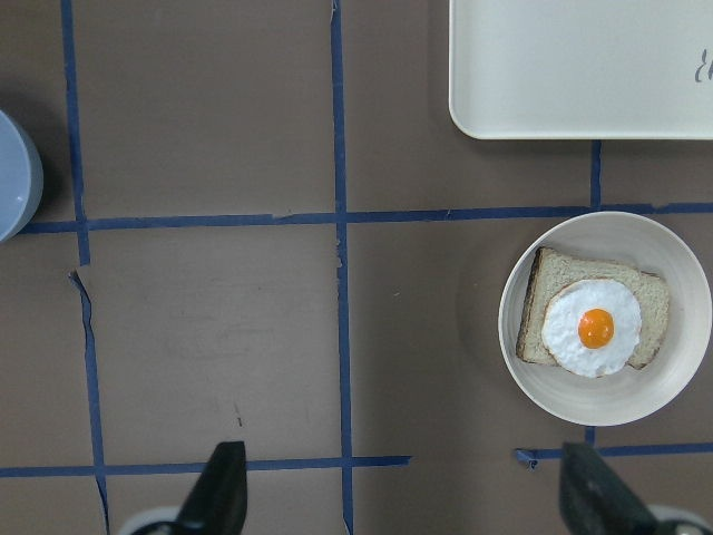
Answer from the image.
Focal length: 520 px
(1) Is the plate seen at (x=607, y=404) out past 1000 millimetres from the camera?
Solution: no
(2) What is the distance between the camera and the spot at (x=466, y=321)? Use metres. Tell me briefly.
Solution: Measured from the camera, the spot at (x=466, y=321) is 0.495 metres away.
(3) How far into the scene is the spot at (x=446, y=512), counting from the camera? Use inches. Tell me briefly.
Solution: The camera is separated from the spot at (x=446, y=512) by 20.2 inches.
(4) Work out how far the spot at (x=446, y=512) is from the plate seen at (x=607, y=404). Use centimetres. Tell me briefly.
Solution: The Euclidean distance from the spot at (x=446, y=512) to the plate seen at (x=607, y=404) measures 18.9 centimetres.
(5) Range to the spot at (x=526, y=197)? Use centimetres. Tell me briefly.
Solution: The range from the camera to the spot at (x=526, y=197) is 48.6 centimetres.
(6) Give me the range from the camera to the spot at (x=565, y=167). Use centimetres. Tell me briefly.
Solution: The spot at (x=565, y=167) is at a depth of 48.4 centimetres.
